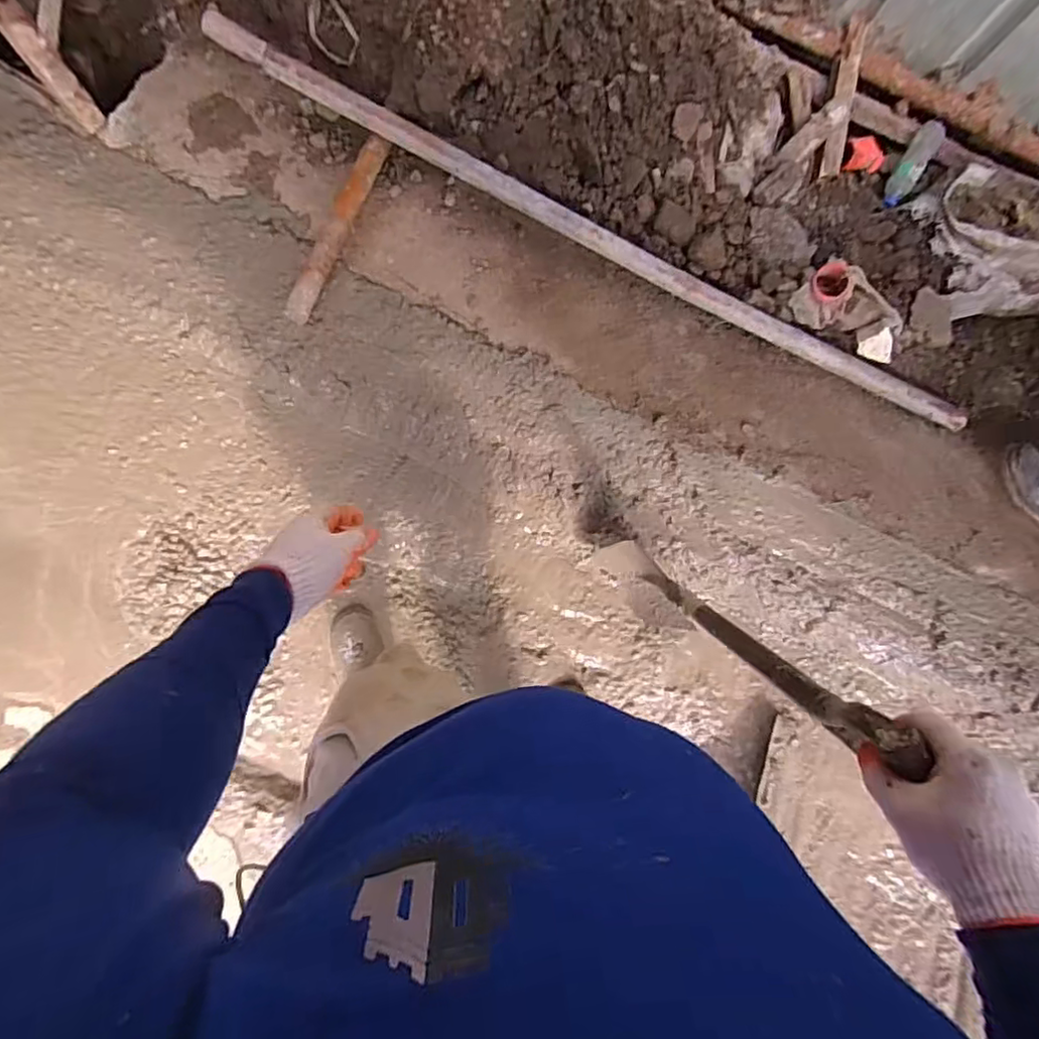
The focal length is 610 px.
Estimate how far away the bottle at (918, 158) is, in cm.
141.3
